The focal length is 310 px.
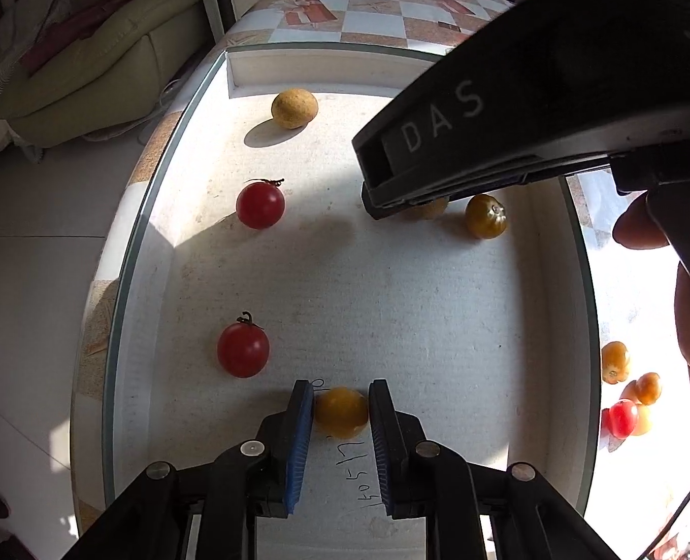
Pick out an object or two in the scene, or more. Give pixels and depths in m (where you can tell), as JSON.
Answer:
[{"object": "tan longan", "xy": [294, 108], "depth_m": 0.157}, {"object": "yellow cherry tomato", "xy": [341, 409], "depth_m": 0.111}, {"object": "sofa", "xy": [100, 59]}, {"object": "shallow white box", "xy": [237, 72], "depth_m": 0.182}, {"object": "dark yellow tomato", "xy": [486, 216], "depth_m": 0.138}]

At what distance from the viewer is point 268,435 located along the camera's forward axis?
0.084 m

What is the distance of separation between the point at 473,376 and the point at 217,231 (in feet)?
0.475

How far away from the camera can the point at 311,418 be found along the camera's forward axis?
11.3 centimetres

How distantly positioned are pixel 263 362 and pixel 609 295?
0.691ft

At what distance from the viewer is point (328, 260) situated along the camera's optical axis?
14.7 cm

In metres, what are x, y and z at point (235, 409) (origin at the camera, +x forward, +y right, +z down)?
(0.123, -0.048, 0.056)

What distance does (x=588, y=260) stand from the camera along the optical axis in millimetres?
119

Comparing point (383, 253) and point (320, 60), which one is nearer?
point (383, 253)

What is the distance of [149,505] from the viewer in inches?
1.87

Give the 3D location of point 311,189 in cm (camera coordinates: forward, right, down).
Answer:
(16.0, -1.7, -4.8)

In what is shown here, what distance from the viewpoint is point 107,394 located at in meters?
0.093

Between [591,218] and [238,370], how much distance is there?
23.9 centimetres

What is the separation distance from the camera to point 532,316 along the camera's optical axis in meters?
0.142

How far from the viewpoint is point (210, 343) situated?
0.132m

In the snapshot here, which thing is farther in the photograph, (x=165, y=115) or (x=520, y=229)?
(x=165, y=115)

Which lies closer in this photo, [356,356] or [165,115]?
[356,356]

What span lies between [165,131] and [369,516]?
261 mm
